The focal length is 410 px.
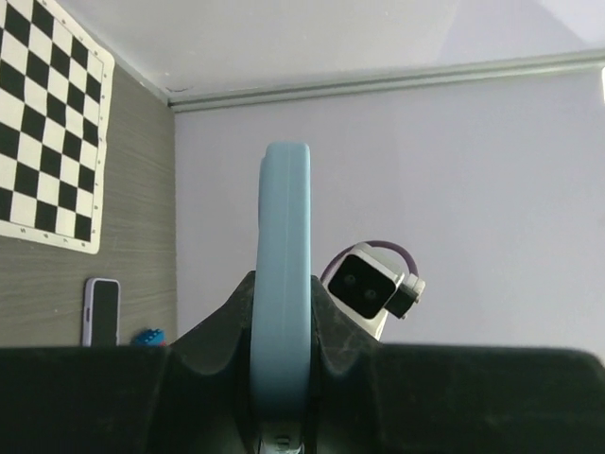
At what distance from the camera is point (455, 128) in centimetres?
88.5

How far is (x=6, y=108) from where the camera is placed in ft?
1.497

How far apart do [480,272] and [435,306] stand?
4.59 inches

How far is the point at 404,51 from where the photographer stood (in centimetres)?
79.8

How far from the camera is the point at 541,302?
84.0cm

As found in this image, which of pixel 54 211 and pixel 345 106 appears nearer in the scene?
pixel 54 211

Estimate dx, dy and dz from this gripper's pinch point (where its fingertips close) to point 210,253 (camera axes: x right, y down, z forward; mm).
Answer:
(-201, 40, 770)

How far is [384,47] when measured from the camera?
77.7 cm

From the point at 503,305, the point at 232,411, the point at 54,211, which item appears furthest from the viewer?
the point at 503,305

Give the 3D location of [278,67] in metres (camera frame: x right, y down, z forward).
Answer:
(-0.050, -0.322, 0.824)

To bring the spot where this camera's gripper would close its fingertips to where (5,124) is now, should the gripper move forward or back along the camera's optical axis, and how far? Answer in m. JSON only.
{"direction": "forward", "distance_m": 0.306}

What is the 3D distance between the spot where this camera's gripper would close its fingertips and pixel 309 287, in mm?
63

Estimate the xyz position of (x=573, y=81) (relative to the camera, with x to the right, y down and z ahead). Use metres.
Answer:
(0.564, -0.303, 0.866)

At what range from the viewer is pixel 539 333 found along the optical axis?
0.836 meters

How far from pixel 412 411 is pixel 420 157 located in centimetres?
90.6

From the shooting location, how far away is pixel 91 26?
62.9cm

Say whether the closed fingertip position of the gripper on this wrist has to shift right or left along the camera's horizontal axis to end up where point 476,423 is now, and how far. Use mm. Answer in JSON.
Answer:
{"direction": "right", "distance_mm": 22}

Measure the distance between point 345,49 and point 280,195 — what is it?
29.79 inches

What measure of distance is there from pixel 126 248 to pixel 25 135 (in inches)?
10.30

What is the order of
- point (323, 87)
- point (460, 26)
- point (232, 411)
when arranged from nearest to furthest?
1. point (232, 411)
2. point (460, 26)
3. point (323, 87)

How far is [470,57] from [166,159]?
66.7cm

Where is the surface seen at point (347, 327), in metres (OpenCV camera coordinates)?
(0.010, 0.022, 0.091)

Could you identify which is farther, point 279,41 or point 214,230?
point 214,230

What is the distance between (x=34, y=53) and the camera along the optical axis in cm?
50.5

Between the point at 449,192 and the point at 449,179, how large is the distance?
0.028 m

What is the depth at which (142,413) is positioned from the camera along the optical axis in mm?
33

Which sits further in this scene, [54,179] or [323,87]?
[323,87]
